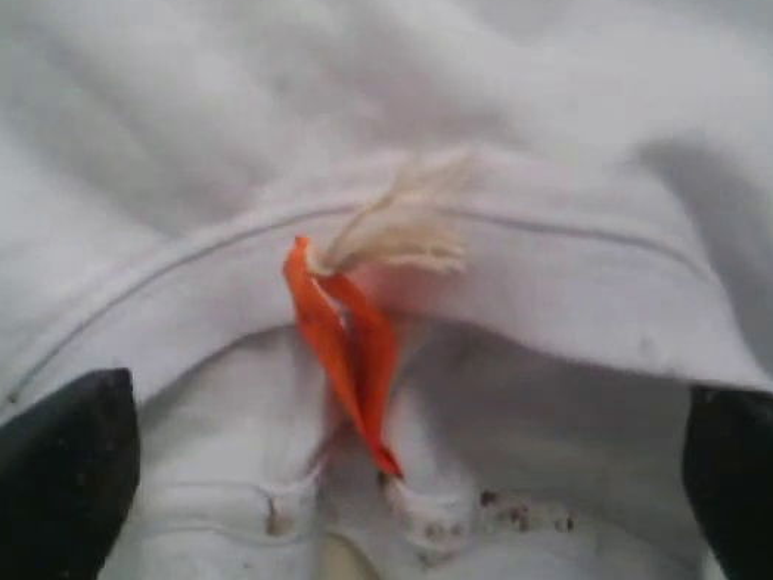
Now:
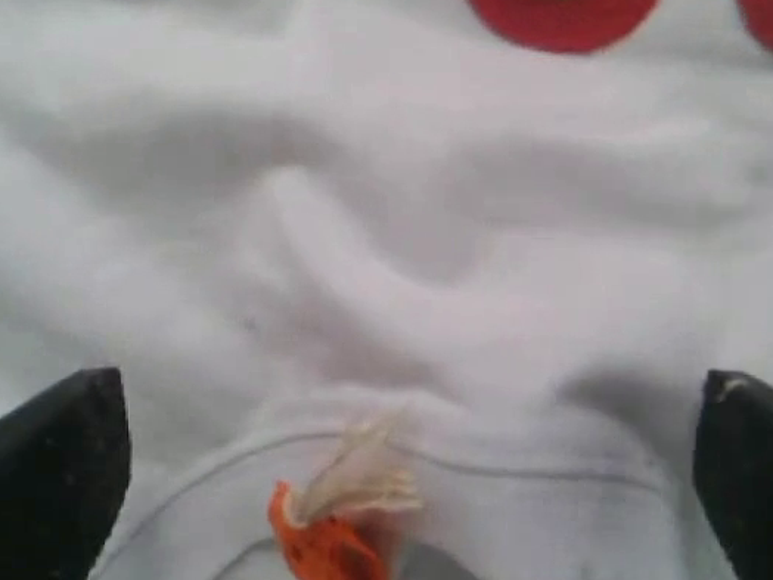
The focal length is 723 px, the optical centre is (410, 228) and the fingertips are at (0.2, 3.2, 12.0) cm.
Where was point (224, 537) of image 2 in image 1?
[214, 324]
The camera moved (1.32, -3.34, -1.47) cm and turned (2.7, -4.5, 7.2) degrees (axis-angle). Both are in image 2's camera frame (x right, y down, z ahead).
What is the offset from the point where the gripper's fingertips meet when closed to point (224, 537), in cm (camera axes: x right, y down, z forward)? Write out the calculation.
Match in image 1: (214, 324)
Lens distortion: small
With the camera's turn undone = (214, 324) rotated by (-2.7, 4.5, -7.2) degrees = (288, 377)
Shift in y = 377 − 537 = -160 px
Pixels from centre = 377 − 228 = 149 px
Depth = (focal length × move down − pixels from centre × move ahead) / shift = (723 × (-3.34) − 149 × (-1.47)) / (-160) = (-2414.82 − (-219.03)) / (-160) = -2195.79 / (-160) = 13.7 cm
Right of the camera = (x − centre x) × depth / focal length = (224 − 410) × 13.7 / 723 = -3.5 cm
Down from the camera = (y − centre y) × depth / focal length = (537 − 228) × 13.7 / 723 = 5.9 cm
From the fingertips = (right, down, depth) − fingertips = (-3.5, 5.9, 13.7) − (0.2, 3.2, 12.0) = (-3.7, 2.7, 1.7) cm
Between the fingers? no
